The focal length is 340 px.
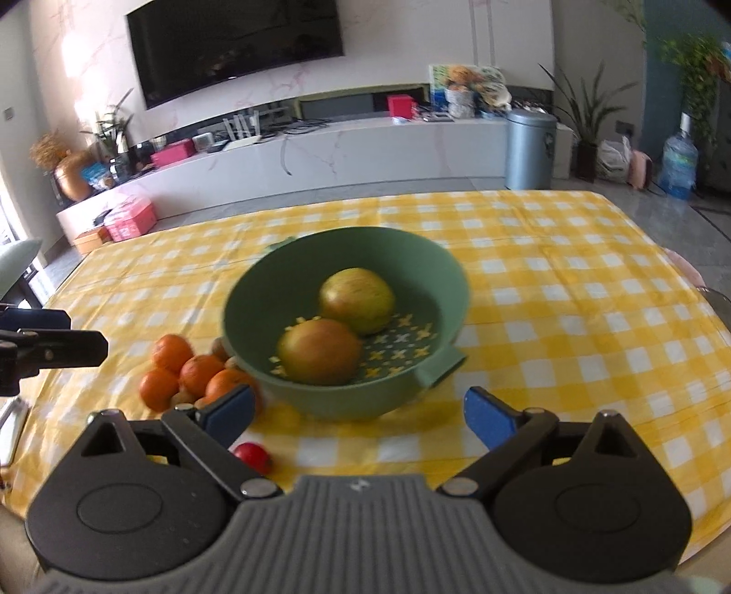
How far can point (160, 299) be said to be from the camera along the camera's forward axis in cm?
43.4

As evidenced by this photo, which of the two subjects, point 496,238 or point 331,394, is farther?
point 496,238

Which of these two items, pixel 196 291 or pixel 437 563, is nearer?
pixel 437 563

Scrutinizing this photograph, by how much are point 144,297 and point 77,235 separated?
92.61 inches

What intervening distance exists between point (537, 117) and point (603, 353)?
4.729ft

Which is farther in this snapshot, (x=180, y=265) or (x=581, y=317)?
(x=180, y=265)

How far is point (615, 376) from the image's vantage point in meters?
0.25

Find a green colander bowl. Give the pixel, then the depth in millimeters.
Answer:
(425,256), 311 millimeters

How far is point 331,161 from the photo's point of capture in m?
1.63

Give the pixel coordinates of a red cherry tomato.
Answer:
[252,457]

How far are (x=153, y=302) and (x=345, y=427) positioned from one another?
0.35 m

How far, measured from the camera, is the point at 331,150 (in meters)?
1.59

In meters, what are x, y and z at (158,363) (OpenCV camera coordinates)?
(-0.198, 0.055, 0.292)

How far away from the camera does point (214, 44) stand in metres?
1.30

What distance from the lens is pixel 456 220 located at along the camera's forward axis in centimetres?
48.8

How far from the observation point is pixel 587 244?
16.08 inches

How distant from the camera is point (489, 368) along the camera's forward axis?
0.930 feet

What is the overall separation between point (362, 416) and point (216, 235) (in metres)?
0.46

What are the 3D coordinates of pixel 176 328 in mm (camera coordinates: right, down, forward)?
(-226, 25, 380)
